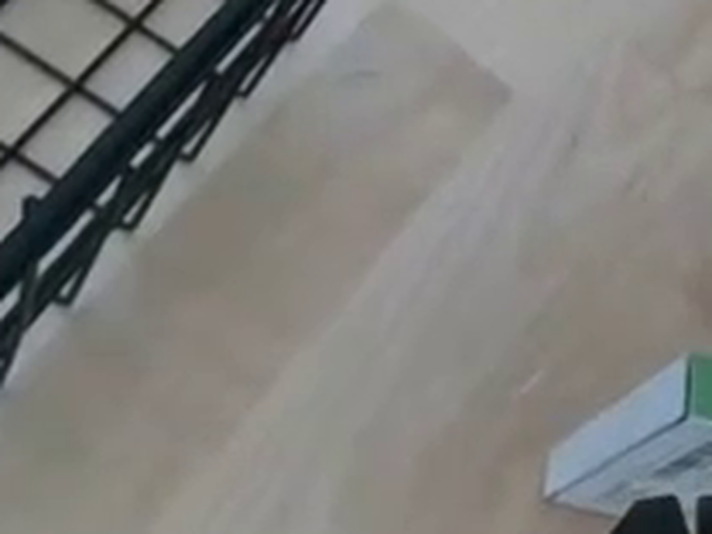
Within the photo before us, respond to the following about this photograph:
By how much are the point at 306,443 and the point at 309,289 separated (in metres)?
0.042

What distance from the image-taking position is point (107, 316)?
29.2cm

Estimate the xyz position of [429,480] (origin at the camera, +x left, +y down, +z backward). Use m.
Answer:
(-0.020, 0.056, -0.291)

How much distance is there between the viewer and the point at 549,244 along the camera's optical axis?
32.7 cm

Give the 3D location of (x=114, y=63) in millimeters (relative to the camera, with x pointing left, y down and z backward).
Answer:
(62, -54, -320)

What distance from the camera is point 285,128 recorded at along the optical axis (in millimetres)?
323

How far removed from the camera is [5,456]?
27.4cm

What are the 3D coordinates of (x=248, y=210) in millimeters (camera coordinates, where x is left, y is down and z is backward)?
(27, -15, -311)

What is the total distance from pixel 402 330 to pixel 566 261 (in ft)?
0.184

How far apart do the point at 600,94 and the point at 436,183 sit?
0.223 feet

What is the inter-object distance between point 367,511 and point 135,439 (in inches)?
2.33

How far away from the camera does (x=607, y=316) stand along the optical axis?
0.321 m

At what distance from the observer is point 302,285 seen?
306mm

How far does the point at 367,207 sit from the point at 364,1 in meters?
0.068

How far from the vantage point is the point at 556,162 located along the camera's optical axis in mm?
338

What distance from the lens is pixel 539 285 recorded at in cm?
32.0

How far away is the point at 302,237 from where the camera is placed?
311 millimetres
